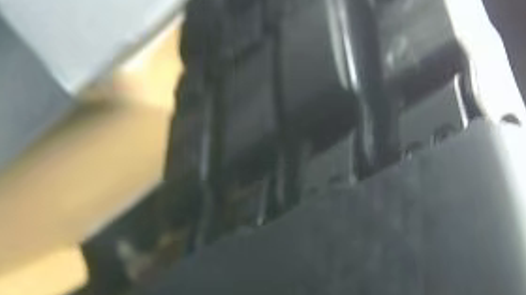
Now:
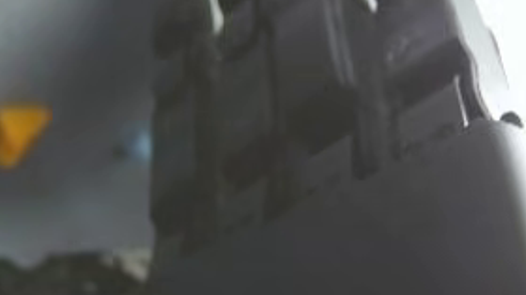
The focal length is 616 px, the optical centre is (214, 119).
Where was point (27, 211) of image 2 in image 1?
out of view
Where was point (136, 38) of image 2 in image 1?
out of view
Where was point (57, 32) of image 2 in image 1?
out of view
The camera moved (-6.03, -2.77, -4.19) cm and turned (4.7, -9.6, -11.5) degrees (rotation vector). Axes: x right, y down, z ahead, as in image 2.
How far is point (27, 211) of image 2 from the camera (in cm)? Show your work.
In image 1: out of view, so can't triangulate
Depth by eye ~ 51.2 cm
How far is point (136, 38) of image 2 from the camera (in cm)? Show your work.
In image 1: out of view, so can't triangulate
Depth by eye ~ 37.4 cm
